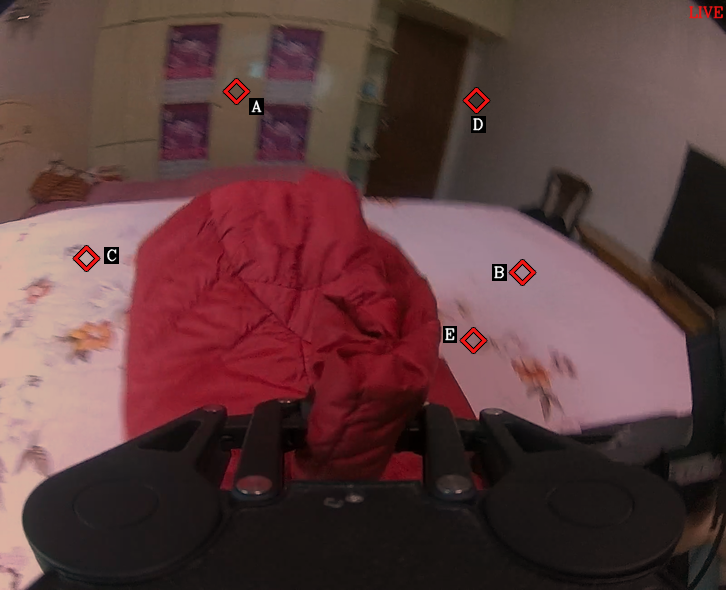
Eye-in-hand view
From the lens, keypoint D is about 106.9 inches away.
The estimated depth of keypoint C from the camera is 15.6 inches.
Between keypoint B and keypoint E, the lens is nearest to keypoint E.
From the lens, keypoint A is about 76.0 inches away.
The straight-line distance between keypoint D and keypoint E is 129.1 inches.
